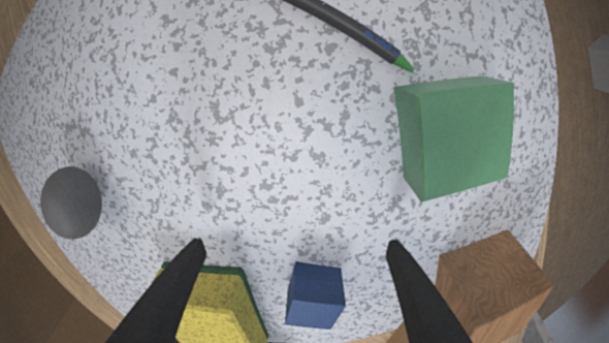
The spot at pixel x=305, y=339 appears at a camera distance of 17.8 cm.
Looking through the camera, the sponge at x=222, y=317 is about 10.8 cm away.
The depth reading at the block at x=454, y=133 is 7.4 cm.
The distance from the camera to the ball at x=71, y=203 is 8.5 cm.
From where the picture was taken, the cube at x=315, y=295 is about 11.3 cm away.
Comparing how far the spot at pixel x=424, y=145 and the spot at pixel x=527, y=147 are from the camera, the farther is the spot at pixel x=527, y=147.
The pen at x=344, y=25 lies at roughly 7.6 cm from the camera.
